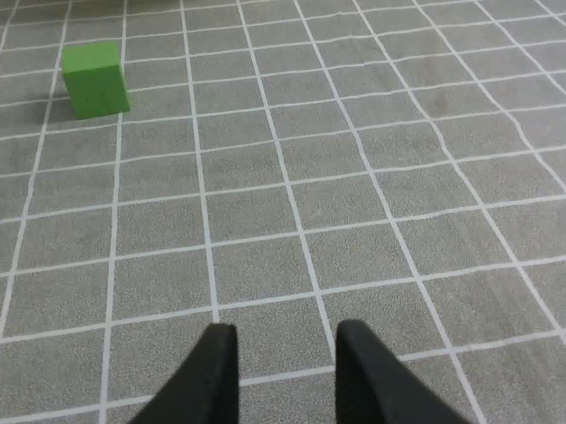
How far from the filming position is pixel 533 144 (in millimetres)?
353

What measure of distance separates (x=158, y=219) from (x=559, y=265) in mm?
201

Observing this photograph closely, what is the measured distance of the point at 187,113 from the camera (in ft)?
1.258

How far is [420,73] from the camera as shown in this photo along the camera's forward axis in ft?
1.358

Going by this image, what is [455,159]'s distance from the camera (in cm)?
34.3

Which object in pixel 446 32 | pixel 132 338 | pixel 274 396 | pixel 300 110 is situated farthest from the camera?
pixel 446 32

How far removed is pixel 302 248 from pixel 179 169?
9.6 centimetres

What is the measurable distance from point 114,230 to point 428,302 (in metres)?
0.163

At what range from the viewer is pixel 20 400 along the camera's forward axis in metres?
0.234

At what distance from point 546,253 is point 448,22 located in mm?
250

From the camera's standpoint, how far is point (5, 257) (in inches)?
11.47

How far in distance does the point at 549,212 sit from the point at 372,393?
0.258 m

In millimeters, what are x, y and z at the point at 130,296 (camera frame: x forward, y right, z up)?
(272, -72, -40)

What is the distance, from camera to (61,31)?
0.473 metres

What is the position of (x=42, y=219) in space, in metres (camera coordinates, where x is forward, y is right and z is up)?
(0.311, -0.130, -0.004)

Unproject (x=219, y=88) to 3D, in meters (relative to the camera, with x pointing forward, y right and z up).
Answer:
(0.404, -0.044, 0.087)

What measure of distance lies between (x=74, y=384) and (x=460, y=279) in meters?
0.179

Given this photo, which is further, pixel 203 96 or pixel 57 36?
pixel 57 36

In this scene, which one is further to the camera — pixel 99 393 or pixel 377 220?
pixel 377 220

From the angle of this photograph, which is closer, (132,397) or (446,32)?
(132,397)

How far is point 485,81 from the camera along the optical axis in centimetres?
40.5

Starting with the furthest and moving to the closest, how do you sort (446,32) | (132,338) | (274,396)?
(446,32) > (132,338) > (274,396)

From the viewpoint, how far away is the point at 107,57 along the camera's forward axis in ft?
1.208
